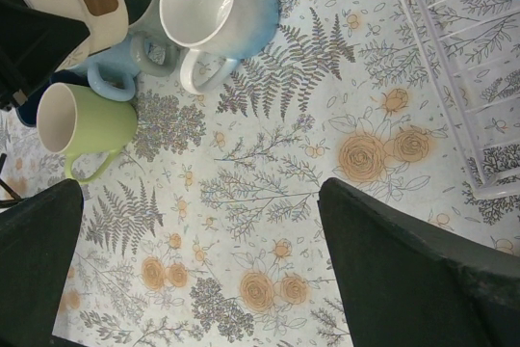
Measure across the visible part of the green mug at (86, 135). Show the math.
Actual size: about 10.8 cm
Opposite edges: (37, 117), (121, 149)
Size in pixels = sqrt((121 - 37)^2 + (149 - 117)^2) = 90 px
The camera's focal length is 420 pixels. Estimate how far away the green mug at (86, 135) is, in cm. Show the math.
Distance from the camera = focal length * actual size / size in pixels = 420 * 10.8 / 90 = 50.4 cm
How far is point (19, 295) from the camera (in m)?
0.100
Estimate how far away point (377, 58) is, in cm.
35.8
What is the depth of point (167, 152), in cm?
50.5
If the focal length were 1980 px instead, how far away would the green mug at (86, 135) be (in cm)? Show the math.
Distance from the camera = focal length * actual size / size in pixels = 1980 * 10.8 / 90 = 237.6 cm
